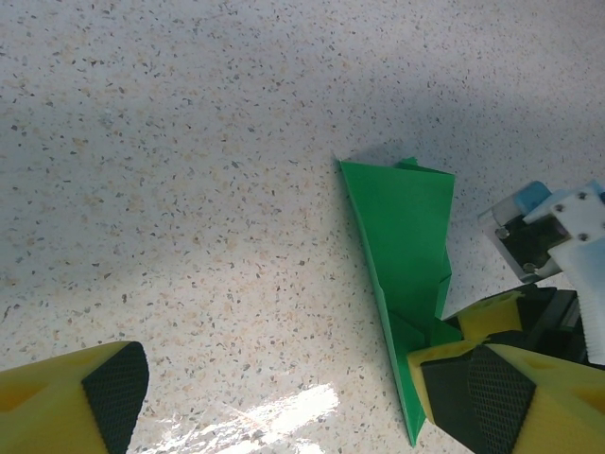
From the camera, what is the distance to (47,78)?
7.29 inches

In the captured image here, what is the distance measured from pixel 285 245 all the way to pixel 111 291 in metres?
0.10

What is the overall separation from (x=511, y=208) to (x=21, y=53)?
24.9 cm

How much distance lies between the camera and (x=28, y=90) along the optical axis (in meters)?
0.18

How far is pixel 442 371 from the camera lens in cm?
18.8

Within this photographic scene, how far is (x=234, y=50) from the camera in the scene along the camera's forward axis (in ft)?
0.77

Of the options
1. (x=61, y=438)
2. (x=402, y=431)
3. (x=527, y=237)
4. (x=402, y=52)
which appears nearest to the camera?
(x=61, y=438)

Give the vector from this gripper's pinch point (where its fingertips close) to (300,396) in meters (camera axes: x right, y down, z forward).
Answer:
(-0.003, 0.070, 0.130)

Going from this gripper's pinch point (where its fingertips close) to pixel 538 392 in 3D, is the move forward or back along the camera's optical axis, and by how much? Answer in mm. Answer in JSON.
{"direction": "back", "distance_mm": 25}

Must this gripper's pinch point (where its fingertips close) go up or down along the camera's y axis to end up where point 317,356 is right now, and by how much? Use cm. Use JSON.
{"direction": "down", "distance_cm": 4.8}

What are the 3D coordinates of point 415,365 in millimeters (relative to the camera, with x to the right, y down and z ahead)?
(63, 78, 205)

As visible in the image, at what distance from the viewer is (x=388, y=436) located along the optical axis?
249mm

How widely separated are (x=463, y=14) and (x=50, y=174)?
378 mm

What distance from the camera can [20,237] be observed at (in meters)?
0.17

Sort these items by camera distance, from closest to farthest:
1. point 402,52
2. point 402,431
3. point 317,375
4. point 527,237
1. point 527,237
2. point 317,375
3. point 402,431
4. point 402,52

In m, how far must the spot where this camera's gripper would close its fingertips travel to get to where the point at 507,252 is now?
0.13

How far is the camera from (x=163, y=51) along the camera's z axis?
0.21 metres

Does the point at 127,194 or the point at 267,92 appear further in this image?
the point at 267,92

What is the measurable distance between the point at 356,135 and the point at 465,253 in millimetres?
138

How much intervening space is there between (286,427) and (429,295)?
0.13 metres

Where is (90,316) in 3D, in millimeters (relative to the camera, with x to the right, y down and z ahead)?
(-104, 44, 179)

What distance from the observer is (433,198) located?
0.883 feet

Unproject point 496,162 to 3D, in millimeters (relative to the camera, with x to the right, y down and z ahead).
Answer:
(184, -61, 346)

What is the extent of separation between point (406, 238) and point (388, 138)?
0.08 m

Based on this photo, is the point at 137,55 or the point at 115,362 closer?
the point at 115,362

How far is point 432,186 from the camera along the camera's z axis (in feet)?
0.89

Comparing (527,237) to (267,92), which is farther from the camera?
(267,92)
